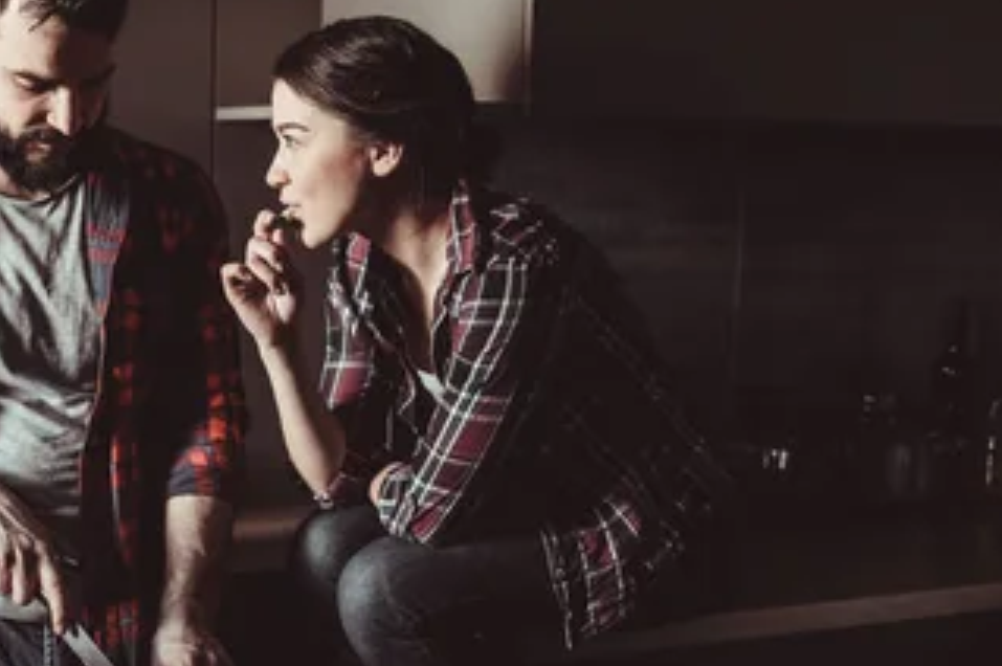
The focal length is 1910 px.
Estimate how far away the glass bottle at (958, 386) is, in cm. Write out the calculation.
Opposite edges: (955, 300), (968, 494)
Actual span ≈ 38.2 cm
Span in pixels = √((968 - 955)² + (494 - 300)²) = 194 px
Distance from the camera = focal length × actual span / span in pixels = 1910 × 38.2 / 194 = 376.1 cm
